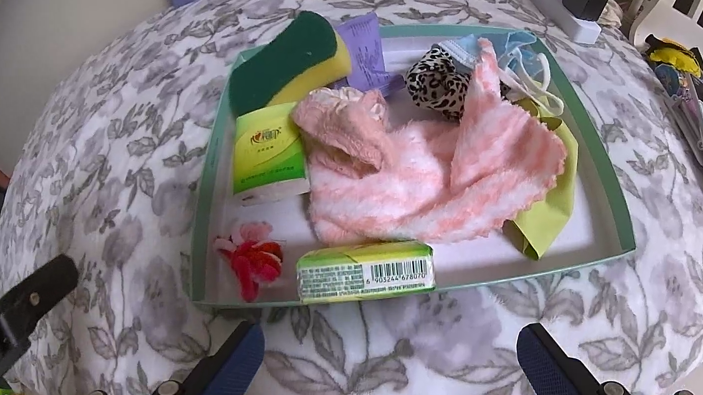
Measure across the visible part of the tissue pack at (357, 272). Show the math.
Real span ~ 6.3 cm
Endpoints: (297, 279), (433, 265)
Apparent span = sqrt((433 - 297)**2 + (279 - 265)**2) = 137 px
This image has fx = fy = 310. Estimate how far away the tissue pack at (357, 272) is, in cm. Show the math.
Distance = focal length * real span / apparent span = 310 * 6.3 / 137 = 14.3 cm
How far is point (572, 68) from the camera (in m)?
0.26
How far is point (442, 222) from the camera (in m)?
0.17
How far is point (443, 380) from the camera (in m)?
0.16
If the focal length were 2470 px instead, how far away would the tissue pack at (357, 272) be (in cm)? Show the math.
Distance = focal length * real span / apparent span = 2470 * 6.3 / 137 = 113.6 cm
